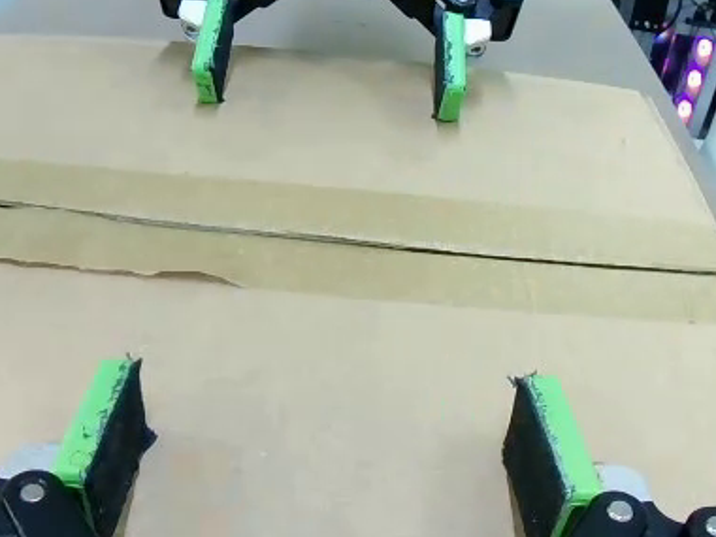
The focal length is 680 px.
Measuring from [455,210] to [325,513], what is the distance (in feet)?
0.372

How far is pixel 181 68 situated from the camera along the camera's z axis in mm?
270

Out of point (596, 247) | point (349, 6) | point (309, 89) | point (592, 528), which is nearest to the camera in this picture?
point (592, 528)

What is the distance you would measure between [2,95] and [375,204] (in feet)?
0.530

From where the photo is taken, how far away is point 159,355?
0.543ft

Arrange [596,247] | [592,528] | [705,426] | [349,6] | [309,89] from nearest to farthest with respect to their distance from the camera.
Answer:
[592,528] → [705,426] → [596,247] → [309,89] → [349,6]

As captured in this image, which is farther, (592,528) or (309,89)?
(309,89)

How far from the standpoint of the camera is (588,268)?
203 millimetres

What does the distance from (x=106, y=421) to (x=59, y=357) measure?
0.053 m

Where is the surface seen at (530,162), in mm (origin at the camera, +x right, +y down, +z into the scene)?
(63, -38, 242)

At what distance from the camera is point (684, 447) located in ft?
0.509

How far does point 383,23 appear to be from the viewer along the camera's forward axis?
55.4 centimetres

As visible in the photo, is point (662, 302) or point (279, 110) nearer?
point (662, 302)

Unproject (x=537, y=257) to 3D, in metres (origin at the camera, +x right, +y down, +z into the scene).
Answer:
(0.055, -0.003, 0.205)

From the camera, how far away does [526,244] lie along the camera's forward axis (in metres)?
0.210

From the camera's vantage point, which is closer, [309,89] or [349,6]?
[309,89]

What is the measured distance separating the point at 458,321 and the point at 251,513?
0.077m

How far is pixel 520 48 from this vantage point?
0.547 meters

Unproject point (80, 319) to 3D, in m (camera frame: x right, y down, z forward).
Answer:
(-0.073, 0.014, 0.171)

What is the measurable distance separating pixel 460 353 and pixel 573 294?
4.4 cm

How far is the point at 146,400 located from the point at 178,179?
88mm

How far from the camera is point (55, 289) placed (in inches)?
7.00

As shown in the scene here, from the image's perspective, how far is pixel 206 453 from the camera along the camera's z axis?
146 mm
